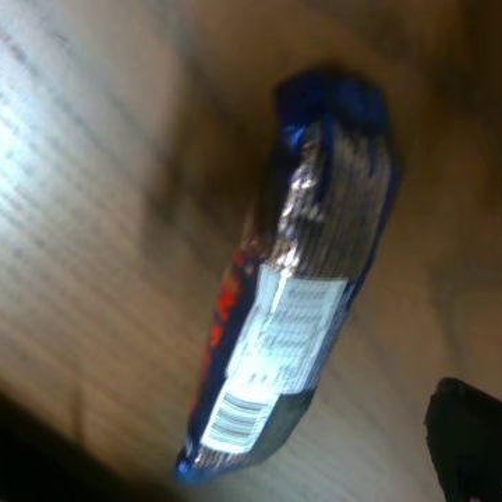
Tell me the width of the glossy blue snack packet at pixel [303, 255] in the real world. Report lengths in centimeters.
Maybe 3.6 cm.
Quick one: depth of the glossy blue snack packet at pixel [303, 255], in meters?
0.114 m.
